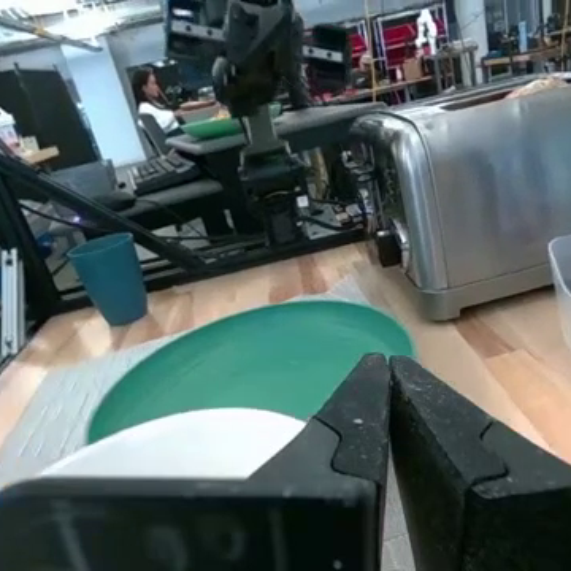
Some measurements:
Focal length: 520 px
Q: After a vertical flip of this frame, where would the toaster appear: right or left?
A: Right
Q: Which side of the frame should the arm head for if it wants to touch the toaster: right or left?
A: Right
